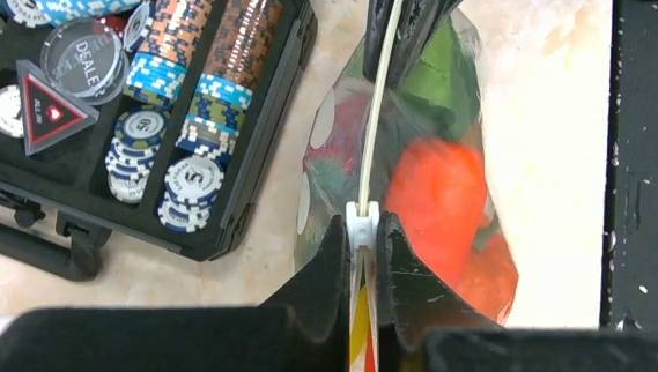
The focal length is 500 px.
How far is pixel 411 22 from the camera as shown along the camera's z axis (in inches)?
5.33

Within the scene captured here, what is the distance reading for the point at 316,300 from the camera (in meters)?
0.09

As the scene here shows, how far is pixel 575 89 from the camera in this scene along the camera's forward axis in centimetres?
36.5

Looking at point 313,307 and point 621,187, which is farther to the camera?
point 621,187

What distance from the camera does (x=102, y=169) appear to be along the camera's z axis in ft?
1.23

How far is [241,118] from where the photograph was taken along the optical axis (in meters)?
0.35

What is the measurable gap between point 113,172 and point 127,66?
0.255 feet

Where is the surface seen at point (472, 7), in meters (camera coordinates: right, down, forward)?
(0.115, -0.143, 0.385)

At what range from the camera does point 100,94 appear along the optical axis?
368 mm

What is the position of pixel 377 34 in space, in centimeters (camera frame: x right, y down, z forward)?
(1.4, -4.4, 14.2)

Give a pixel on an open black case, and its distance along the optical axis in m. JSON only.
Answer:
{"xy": [21, 230], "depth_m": 0.418}

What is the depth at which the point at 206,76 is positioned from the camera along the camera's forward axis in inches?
13.58

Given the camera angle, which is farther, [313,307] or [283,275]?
[283,275]

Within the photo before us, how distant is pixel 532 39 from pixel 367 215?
0.996ft

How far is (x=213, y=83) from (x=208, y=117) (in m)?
0.02

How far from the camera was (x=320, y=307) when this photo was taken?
0.269ft

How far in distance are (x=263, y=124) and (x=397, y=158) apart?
189 millimetres

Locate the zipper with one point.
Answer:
(379, 91)

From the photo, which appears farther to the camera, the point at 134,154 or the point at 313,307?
the point at 134,154
